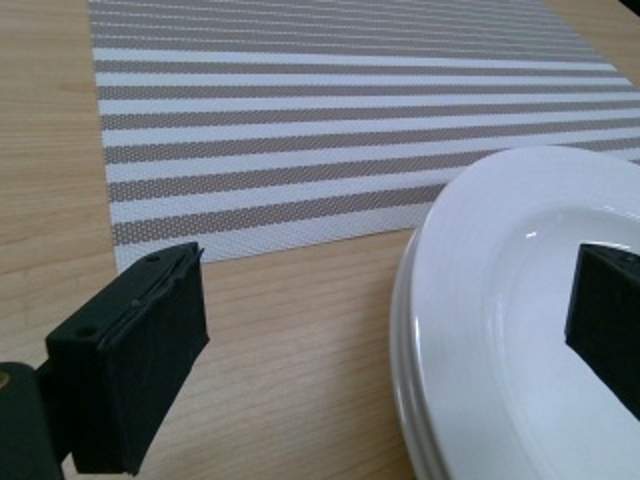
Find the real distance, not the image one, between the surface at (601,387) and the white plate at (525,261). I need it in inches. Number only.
2.3
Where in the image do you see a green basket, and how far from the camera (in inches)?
not in view
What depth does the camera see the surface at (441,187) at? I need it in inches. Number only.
9.5
